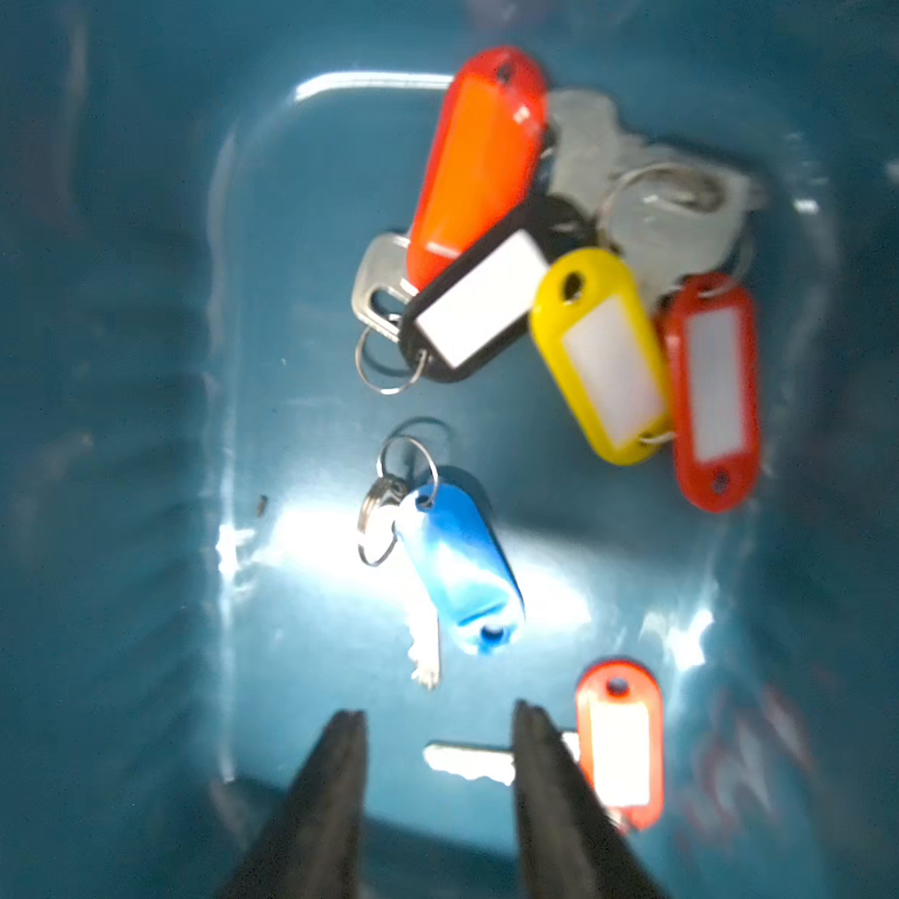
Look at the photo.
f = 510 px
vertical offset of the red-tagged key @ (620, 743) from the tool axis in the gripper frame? 0.039 meters down
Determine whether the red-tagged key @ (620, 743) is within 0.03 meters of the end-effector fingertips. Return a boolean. False
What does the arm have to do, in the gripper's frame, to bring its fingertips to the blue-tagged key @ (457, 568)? 0.003 meters right, 0.004 meters up, 0.041 meters forward
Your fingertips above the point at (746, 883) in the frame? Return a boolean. True
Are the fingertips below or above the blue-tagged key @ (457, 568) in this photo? Below
